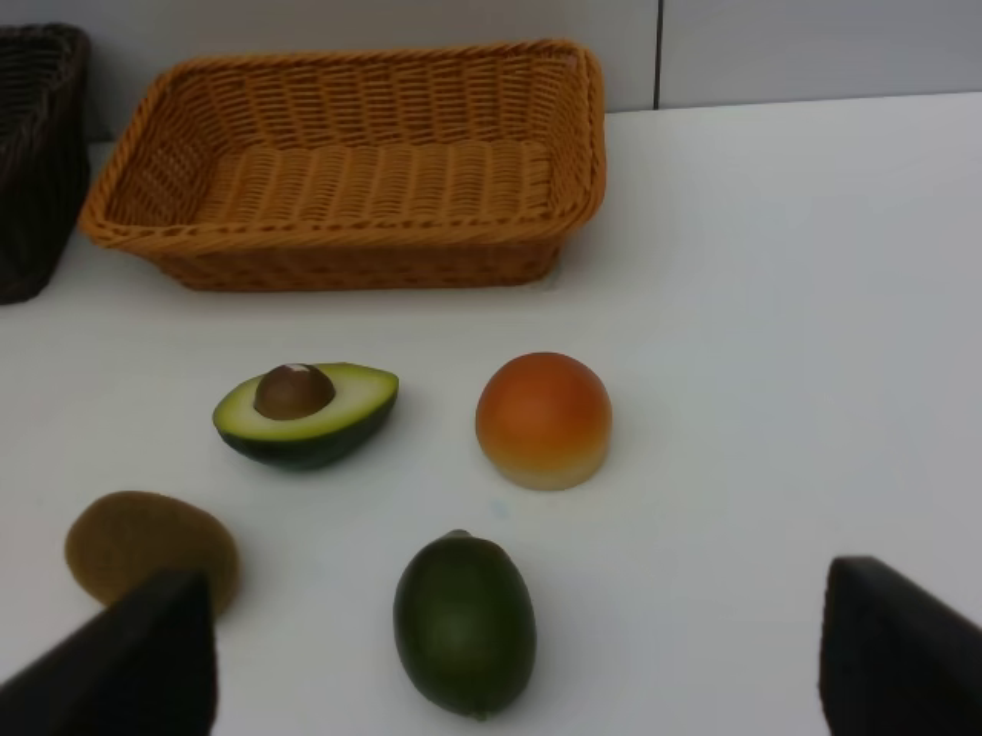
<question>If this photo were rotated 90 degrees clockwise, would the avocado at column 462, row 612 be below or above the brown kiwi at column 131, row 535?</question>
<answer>Below</answer>
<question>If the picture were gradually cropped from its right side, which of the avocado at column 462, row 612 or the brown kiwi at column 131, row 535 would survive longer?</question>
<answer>The brown kiwi</answer>
